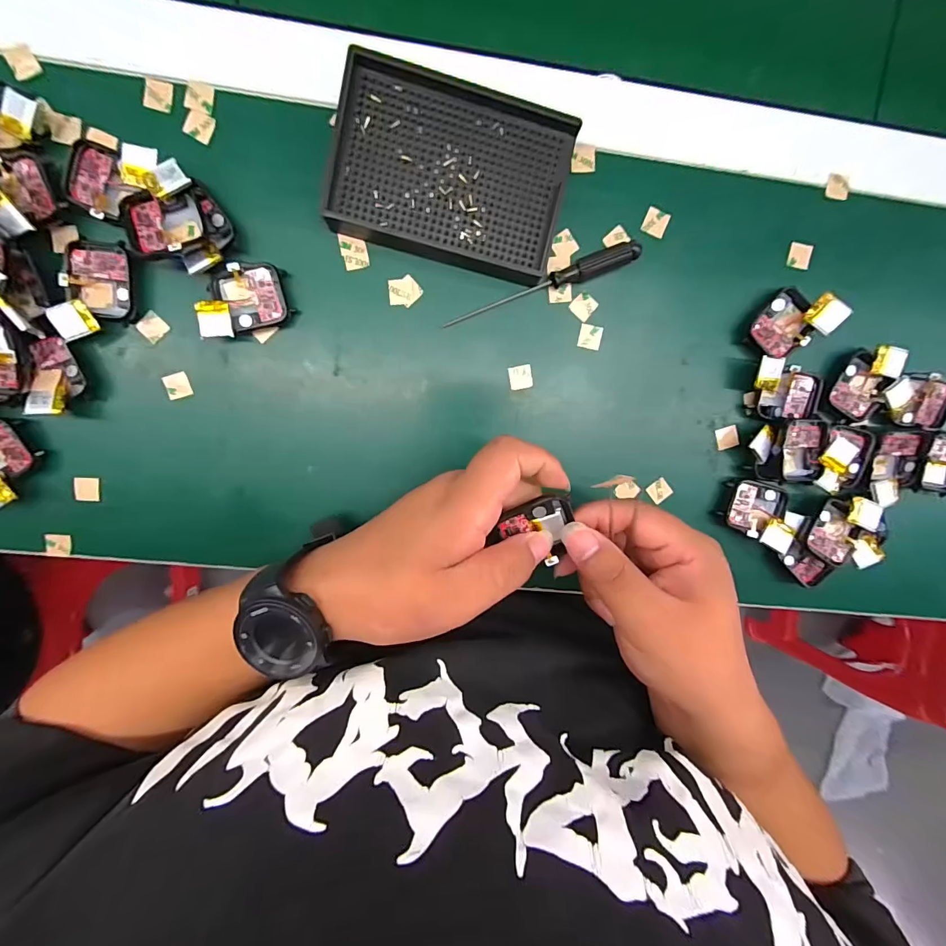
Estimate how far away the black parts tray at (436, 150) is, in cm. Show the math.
Edges: (334, 132), (563, 195)
True size across the line of sight ≈ 14.4 cm
Apparent size = √((563 − 334)² + (195 − 132)²) = 238 px
Focal length ≈ 420 px
Depth = focal length × true size ÷ apparent size = 420 × 14.4 ÷ 238 = 25.4 cm
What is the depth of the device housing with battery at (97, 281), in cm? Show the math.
Edges: (97, 244), (97, 318)
True size across the line of sight ≈ 4.6 cm
Apparent size = 318 − 244 = 74 px
Depth = focal length × true size ÷ apparent size = 420 × 4.6 ÷ 74 = 26.1 cm
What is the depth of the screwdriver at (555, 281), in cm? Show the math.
Edges: (444, 326), (642, 246)
True size across the line of sight ≈ 13.8 cm
Apparent size = √((642 − 444)² + (326 − 246)²) = 214 px
Depth = focal length × true size ÷ apparent size = 420 × 13.8 ÷ 214 = 27.1 cm
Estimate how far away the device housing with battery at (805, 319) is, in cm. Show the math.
Edges: (750, 340), (836, 296)
True size across the line of sight ≈ 6.4 cm
Apparent size = √((836 − 750)² + (340 − 296)²) = 97 px
Depth = focal length × true size ÷ apparent size = 420 × 6.4 ÷ 97 = 27.7 cm
